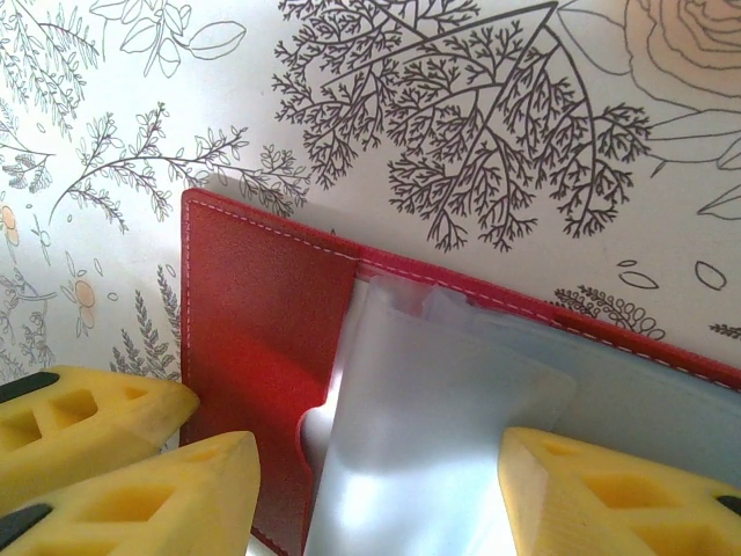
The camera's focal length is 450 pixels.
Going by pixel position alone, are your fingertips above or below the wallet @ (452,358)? Below.
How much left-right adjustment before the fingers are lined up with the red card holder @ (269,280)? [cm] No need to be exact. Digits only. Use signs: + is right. -3
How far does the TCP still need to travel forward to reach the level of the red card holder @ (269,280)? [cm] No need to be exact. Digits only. 3
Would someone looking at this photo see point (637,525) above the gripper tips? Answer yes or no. No.
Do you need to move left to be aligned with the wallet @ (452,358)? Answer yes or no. No.
